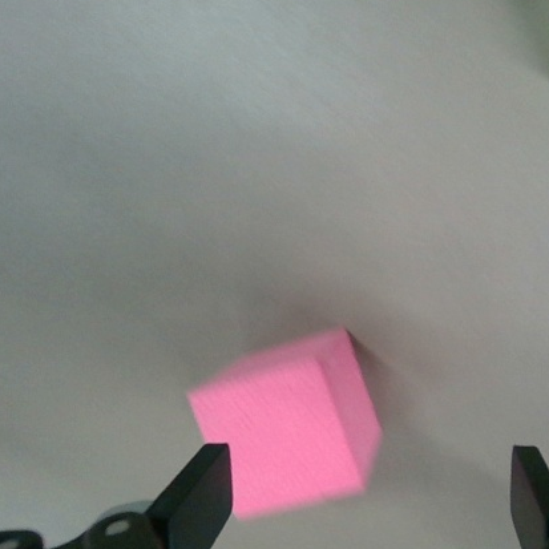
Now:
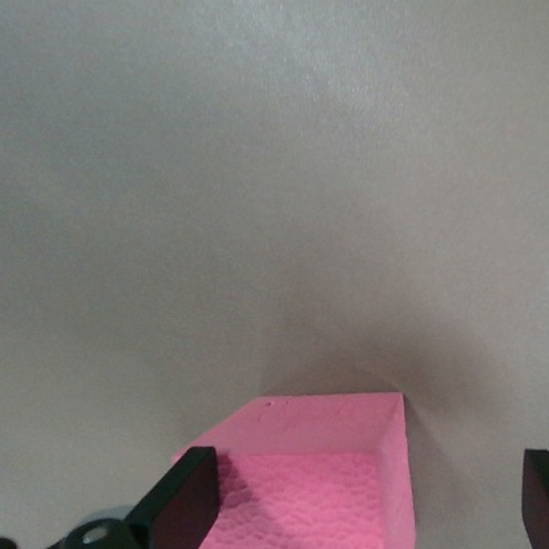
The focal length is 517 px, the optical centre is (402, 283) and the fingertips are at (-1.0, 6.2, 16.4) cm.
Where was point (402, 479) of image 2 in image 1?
[356, 391]
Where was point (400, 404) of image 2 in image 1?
[345, 336]
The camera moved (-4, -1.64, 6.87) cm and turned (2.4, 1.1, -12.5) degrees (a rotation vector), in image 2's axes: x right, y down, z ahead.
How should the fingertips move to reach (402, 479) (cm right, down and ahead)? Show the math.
In image 1: (356, 391)
Lens distortion: small
Corrected for the turn = (356, 391) rotated by (-2.4, -1.1, 12.5) degrees = (321, 400)
Parallax in x = 321 − 402 = -81 px
Pixels from centre = 321 − 402 = -81 px
Depth = (focal length × move right − pixels from centre × move ahead) ÷ parallax = (517 × (-4) − (-81) × 6.87) ÷ (-81) = (-2068 − (-556.47)) ÷ (-81) = -1511.53 ÷ (-81) = 18.7 cm
Right of the camera = (x − centre x) × depth ÷ focal length = (402 − 402) × 18.7 ÷ 517 = 0.0 cm
Down from the camera = (y − centre y) × depth ÷ focal length = (479 − 283) × 18.7 ÷ 517 = 7.1 cm
From the fingertips = (right, down, depth) − fingertips = (0.0, 7.1, 18.7) − (-1.0, 6.2, 16.4) = (1.0, 0.9, 2.3) cm
Between the fingers? no
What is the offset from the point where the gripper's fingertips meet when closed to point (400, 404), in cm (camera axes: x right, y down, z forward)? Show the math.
In image 1: (345, 336)
Lens distortion: small
Corrected for the turn = (345, 336) rotated by (-2.4, -1.1, 12.5) degrees = (322, 343)
Parallax in x = 322 − 400 = -78 px
Pixels from centre = 322 − 402 = -80 px
Depth = (focal length × move right − pixels from centre × move ahead) ÷ parallax = (517 × (-4) − (-80) × 6.87) ÷ (-78) = (-2068 − (-549.6)) ÷ (-78) = -1518.4 ÷ (-78) = 19.5 cm
Right of the camera = (x − centre x) × depth ÷ focal length = (400 − 402) × 19.5 ÷ 517 = -0.1 cm
Down from the camera = (y − centre y) × depth ÷ focal length = (404 − 283) × 19.5 ÷ 517 = 4.6 cm
From the fingertips = (right, down, depth) − fingertips = (-0.1, 4.6, 19.5) − (-1.0, 6.2, 16.4) = (0.9, -1.6, 3.1) cm
Between the fingers? no
